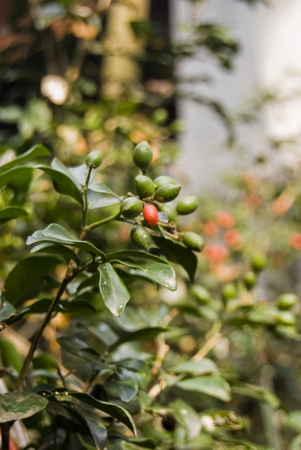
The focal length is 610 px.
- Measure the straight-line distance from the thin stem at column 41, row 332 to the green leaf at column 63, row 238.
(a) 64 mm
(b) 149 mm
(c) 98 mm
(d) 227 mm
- a
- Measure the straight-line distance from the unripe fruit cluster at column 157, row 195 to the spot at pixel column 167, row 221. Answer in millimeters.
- 14 mm
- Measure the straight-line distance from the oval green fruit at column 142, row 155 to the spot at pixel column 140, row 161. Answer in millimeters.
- 3 mm
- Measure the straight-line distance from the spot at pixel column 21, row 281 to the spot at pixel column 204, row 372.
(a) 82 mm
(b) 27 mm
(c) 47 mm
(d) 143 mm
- d
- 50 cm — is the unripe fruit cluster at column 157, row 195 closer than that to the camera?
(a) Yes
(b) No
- a
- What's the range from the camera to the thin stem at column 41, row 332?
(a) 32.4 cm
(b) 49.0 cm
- a
